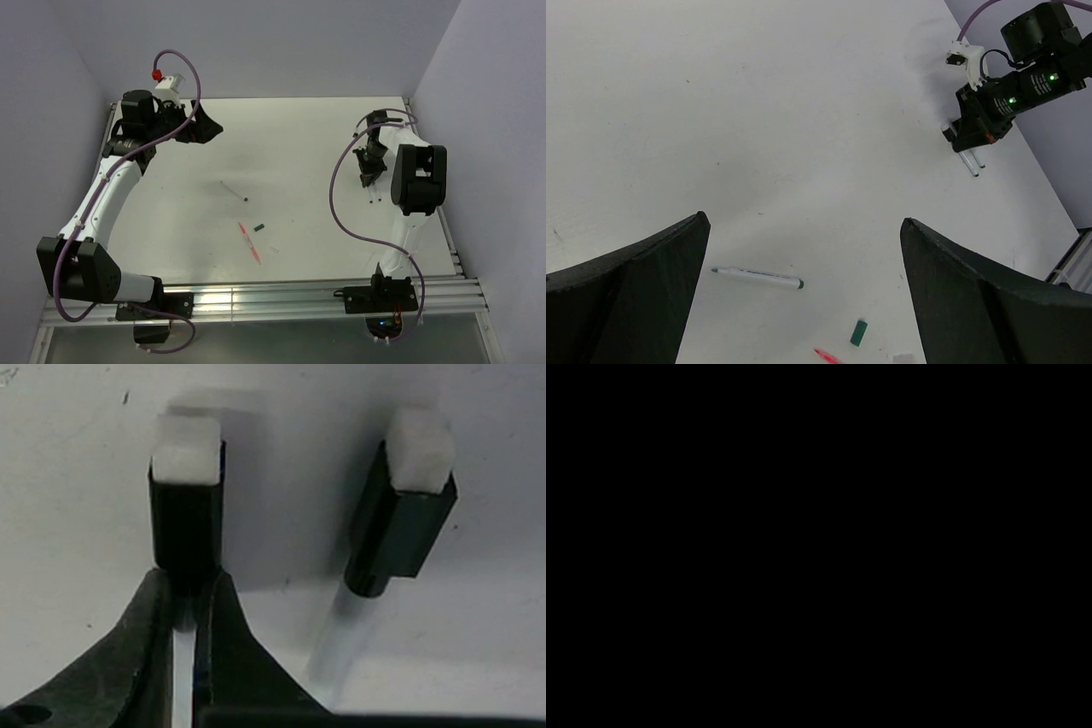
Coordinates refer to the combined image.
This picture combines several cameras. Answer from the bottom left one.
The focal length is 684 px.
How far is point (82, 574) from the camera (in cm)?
15.1
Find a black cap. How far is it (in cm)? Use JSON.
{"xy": [186, 513], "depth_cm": 11.8}
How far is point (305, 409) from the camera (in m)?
0.115
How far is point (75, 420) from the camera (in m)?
0.119
